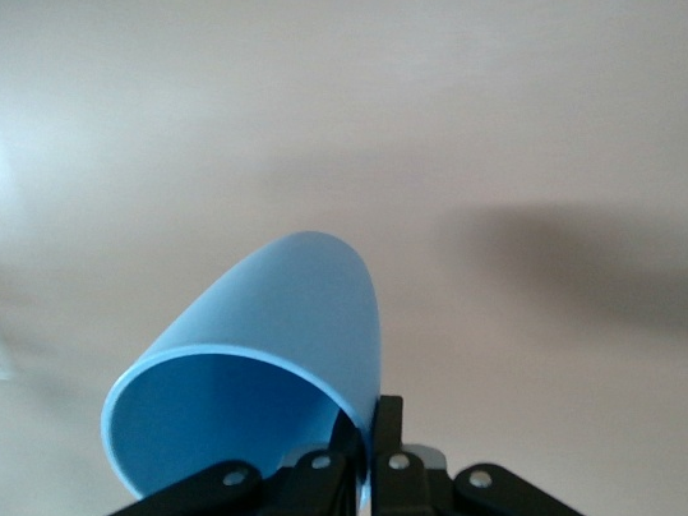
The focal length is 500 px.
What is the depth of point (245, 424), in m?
0.174
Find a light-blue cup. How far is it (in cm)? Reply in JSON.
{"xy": [249, 378], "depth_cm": 18.9}
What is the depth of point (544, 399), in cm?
34.1
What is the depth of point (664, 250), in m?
0.274
